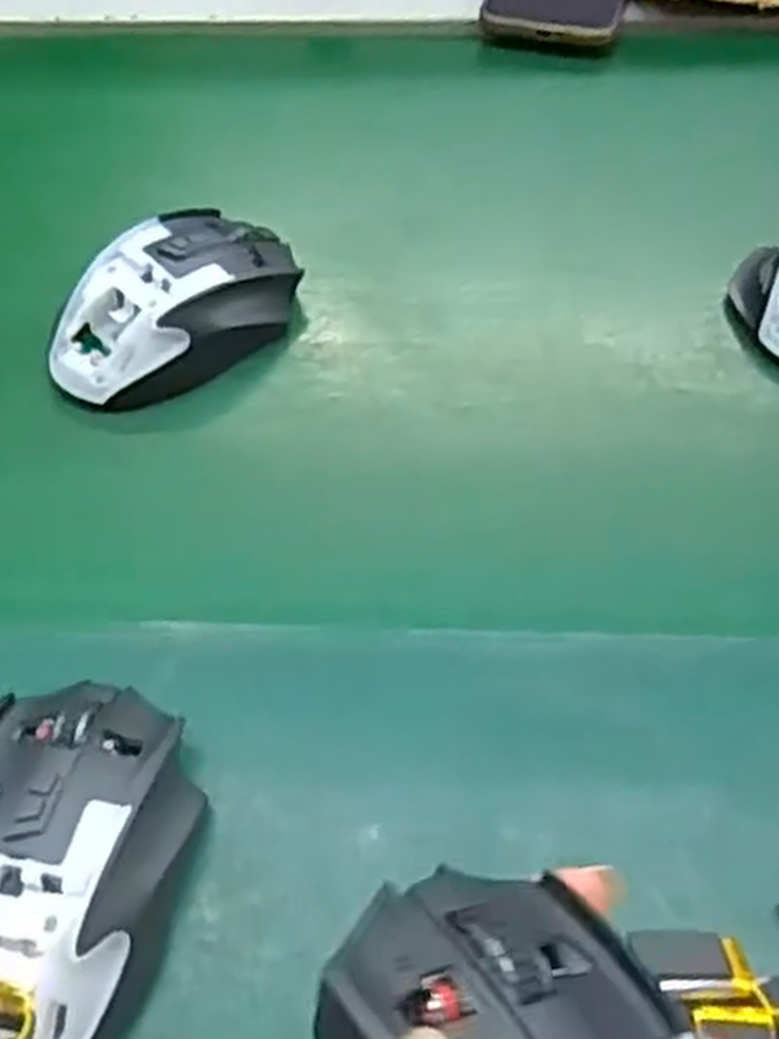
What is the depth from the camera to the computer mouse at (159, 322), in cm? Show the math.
Edge pixels: (52, 382), (283, 241)
Real size across the view ≈ 11.6 cm
Size in pixels = √((283 − 52)² + (382 − 241)²) = 271 px
Focal length ≈ 1130 px
Distance from the camera = focal length × real size / size in pixels = 1130 × 11.6 / 271 = 48.4 cm
